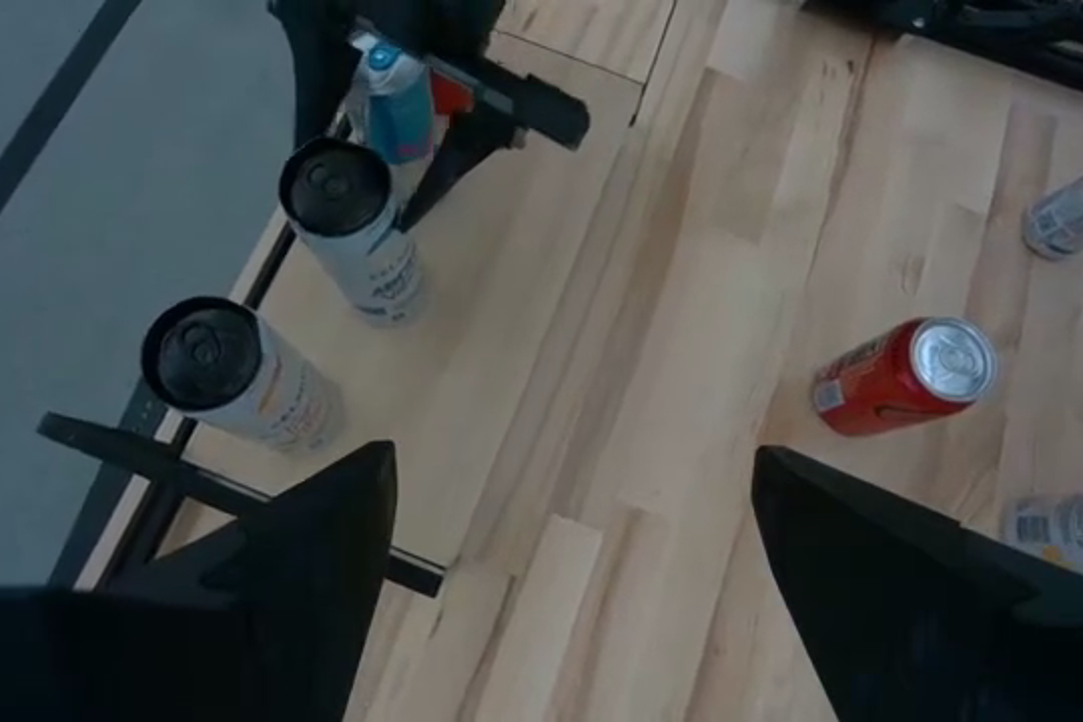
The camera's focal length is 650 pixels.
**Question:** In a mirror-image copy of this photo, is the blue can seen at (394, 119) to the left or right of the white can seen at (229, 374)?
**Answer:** Left

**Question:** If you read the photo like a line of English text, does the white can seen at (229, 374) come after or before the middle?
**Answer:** Before

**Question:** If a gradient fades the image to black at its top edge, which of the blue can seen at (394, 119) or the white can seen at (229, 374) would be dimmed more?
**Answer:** The blue can

